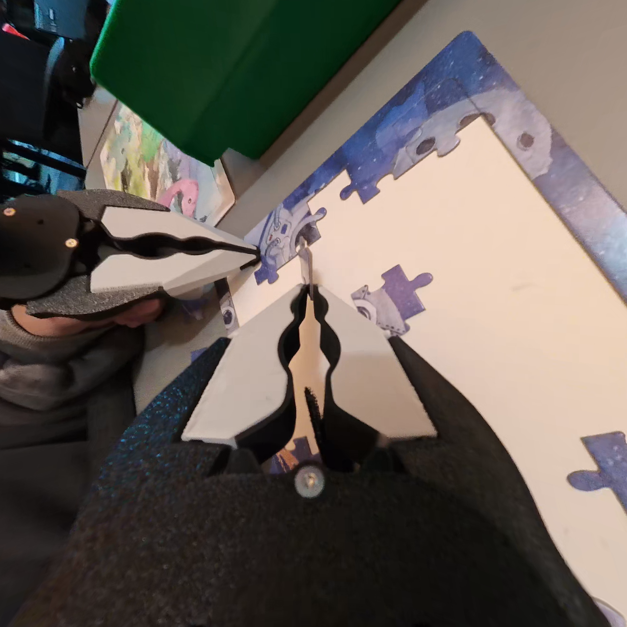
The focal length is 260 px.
(1) Farther one, the surface at (453, 583) or the surface at (573, 126)?
Solution: The surface at (573, 126)
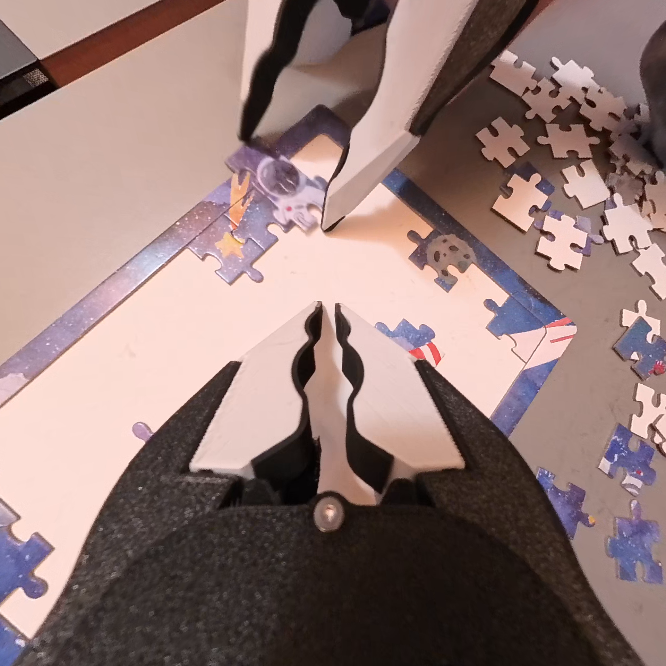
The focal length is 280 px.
(2) Farther one, the surface at (146, 616) or the surface at (60, 327)?
Solution: The surface at (60, 327)
